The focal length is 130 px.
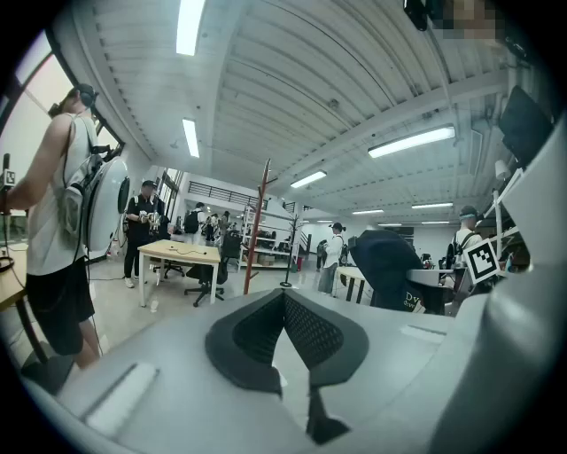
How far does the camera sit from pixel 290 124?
1.771m

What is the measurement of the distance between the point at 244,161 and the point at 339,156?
7.172ft

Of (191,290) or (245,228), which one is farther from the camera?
(245,228)

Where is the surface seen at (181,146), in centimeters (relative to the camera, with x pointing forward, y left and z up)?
(236.8, 236.9, 184.1)

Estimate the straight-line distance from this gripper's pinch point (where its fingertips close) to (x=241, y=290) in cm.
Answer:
268.2

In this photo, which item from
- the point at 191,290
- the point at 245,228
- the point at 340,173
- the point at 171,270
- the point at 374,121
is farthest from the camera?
the point at 245,228

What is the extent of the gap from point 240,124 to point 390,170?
3.101m

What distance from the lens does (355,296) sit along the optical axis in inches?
106.14

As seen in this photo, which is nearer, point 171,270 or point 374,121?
point 374,121

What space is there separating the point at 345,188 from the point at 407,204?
259.4 cm

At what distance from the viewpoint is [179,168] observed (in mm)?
3398

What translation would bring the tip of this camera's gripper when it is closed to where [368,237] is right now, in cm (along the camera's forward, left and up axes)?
(16.5, -18.4, 2.9)

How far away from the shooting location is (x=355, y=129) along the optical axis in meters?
1.549

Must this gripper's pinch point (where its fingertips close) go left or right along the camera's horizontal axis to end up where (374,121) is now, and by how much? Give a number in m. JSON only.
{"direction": "right", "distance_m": 1.185}

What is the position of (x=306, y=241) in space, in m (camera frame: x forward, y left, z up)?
(5.359, -0.940, -0.623)

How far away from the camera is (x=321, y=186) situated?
3906 millimetres

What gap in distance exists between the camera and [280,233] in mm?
5137

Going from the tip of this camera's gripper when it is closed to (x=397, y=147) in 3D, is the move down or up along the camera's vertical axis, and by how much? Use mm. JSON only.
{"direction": "up", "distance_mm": 1096}

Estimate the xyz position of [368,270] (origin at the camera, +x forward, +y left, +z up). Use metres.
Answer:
(0.261, -0.187, -0.099)

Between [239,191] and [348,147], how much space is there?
503.2 cm

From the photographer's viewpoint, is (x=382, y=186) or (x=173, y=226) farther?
(x=173, y=226)

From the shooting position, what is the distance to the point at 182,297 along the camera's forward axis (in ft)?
5.132

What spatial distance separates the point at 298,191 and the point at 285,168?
158.6 centimetres

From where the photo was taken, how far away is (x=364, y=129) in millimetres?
1436

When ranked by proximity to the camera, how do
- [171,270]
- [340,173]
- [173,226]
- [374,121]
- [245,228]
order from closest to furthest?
[374,121], [171,270], [340,173], [245,228], [173,226]

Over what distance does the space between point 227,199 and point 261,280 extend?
4.330 meters

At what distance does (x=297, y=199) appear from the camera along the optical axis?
4.958 m
